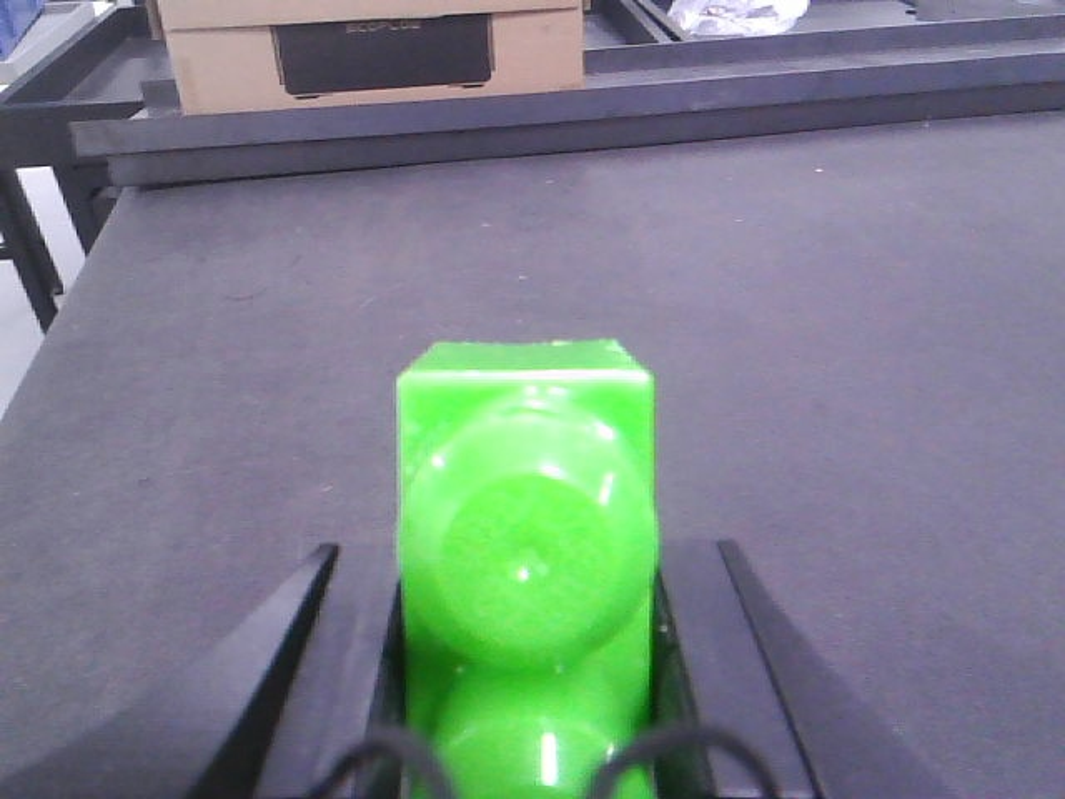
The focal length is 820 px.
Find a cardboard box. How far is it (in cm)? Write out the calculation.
Pixel: (242, 54)
Edges: (172, 56), (581, 56)
Span in pixels = 581 − 172 = 409 px
Real span ≈ 45.7 cm
Distance from the camera = focal length × real span / span in pixels = 820 × 45.7 / 409 = 91.6 cm
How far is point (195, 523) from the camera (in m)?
0.549
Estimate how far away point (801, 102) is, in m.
1.030
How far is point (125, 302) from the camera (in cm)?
78.3
